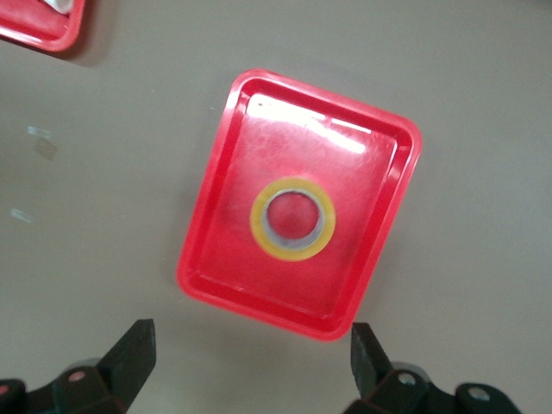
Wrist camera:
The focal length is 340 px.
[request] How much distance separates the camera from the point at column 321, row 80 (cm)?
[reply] 45.9cm
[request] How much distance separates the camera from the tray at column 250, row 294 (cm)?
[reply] 50.8cm
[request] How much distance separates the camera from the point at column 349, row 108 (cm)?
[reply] 43.5cm
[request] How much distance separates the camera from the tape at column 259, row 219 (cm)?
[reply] 47.8cm
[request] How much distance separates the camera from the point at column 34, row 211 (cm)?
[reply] 50.6cm
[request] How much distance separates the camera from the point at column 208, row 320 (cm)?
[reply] 52.1cm
